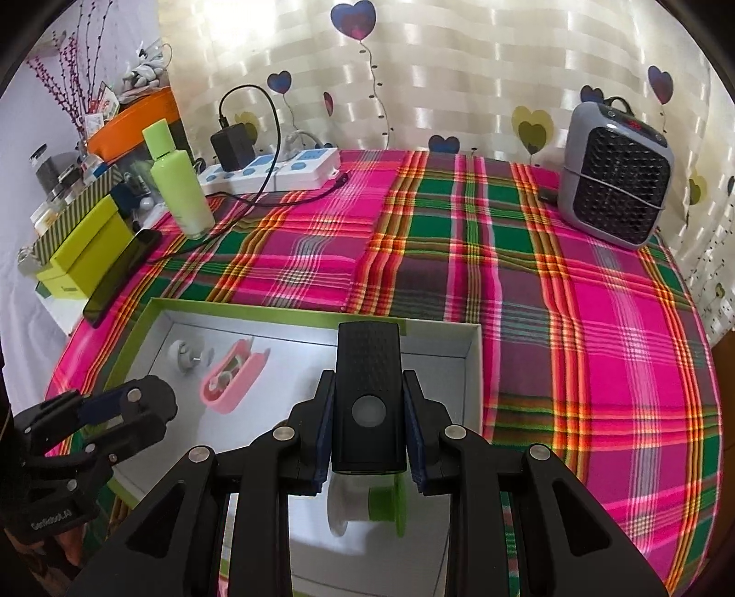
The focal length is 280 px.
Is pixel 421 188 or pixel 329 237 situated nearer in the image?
pixel 329 237

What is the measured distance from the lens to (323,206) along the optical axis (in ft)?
0.939

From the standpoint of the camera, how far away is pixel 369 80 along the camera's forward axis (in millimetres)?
303

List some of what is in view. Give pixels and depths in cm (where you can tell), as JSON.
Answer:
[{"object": "grey mini heater", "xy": [618, 193]}, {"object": "yellow-green box", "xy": [87, 248]}, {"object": "white power strip", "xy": [295, 178], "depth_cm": 30.5}, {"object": "black charger", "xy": [232, 147], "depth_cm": 31.2}, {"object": "plaid-covered tabletop", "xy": [574, 322], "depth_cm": 16.1}]

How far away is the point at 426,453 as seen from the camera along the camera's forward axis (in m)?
0.072

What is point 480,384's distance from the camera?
0.376 feet

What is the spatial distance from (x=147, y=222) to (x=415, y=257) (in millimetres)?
480

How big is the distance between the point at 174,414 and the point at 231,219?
0.245 meters

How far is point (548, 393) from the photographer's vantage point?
0.448 feet

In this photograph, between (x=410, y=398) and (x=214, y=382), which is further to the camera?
(x=214, y=382)

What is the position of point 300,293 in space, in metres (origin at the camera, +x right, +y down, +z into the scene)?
(-0.049, -0.012, 0.211)

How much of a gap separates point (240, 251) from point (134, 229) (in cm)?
32.2

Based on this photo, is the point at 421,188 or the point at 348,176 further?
the point at 348,176

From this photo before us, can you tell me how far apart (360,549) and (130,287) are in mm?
360

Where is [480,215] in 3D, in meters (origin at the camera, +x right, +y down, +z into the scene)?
(0.110, -0.089, 0.245)

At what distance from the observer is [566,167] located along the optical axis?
0.188 meters

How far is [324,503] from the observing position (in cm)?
12.0

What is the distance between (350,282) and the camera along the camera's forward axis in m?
0.210
